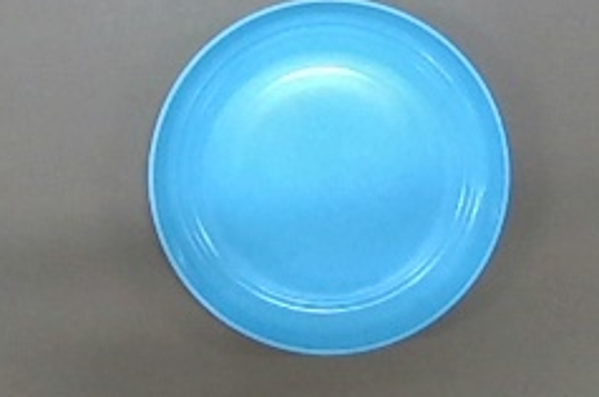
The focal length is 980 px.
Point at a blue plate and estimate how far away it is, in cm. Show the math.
Pixel: (328, 174)
Edge pixels: (201, 304), (457, 48)
Span in the image = sqrt((457 - 201)^2 + (304 - 48)^2) = 362 px
Real span: about 19.8 cm
Depth = focal length * real span / span in the image = 980 * 19.8 / 362 = 53.6 cm
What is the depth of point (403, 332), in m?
0.537
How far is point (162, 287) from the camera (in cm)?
55.8
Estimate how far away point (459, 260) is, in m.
0.541
